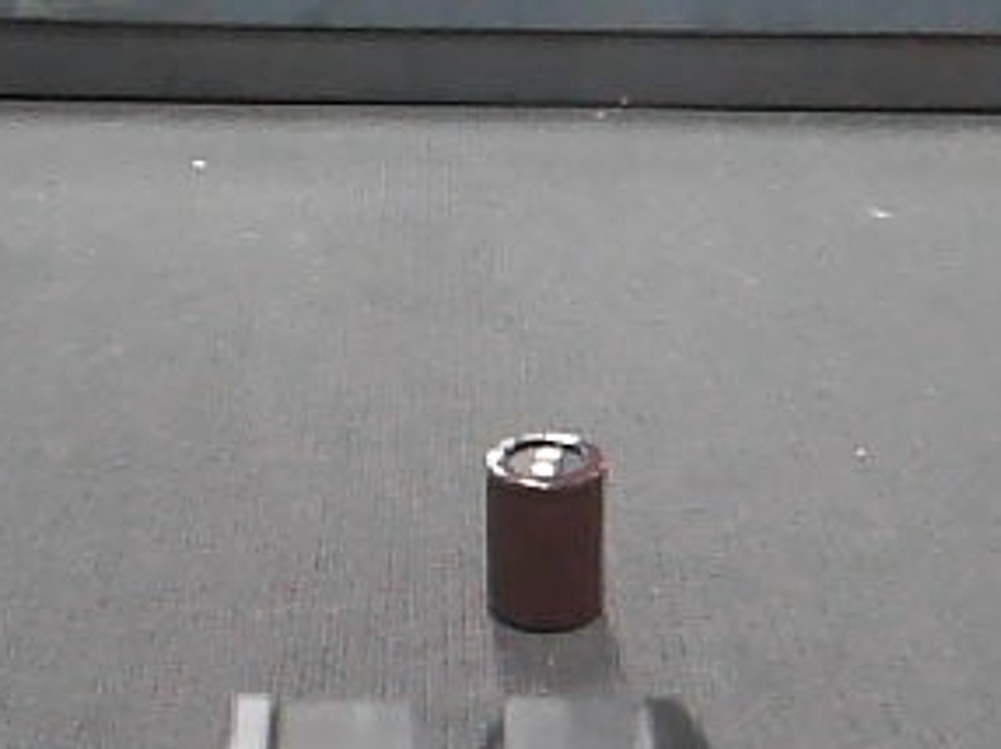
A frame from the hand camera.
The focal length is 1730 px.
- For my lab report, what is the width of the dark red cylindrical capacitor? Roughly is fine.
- 0.03 meters
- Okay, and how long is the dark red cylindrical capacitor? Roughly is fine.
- 0.05 meters
